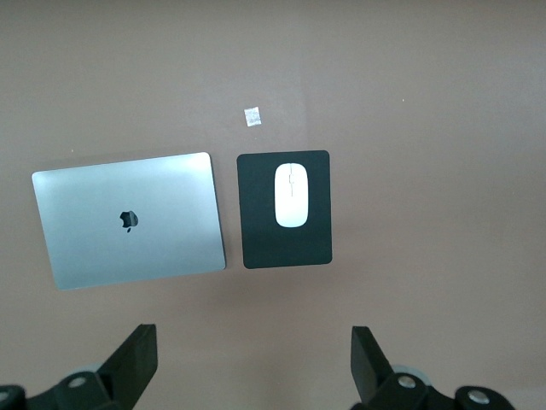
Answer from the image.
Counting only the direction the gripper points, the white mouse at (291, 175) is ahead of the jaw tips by 42.9 centimetres.
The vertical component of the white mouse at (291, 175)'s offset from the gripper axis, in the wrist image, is 8.3 centimetres up.
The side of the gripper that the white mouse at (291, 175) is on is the right.
